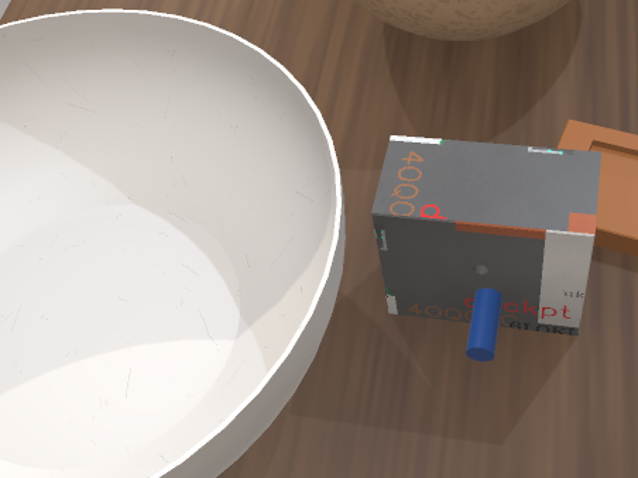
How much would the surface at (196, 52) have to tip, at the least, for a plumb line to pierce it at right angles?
about 83°
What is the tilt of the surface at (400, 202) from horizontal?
about 0°
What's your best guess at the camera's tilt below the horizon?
about 53°
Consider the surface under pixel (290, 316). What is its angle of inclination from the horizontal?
about 37°
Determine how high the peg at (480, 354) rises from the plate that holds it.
about 22 millimeters
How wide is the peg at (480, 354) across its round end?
about 9 millimeters
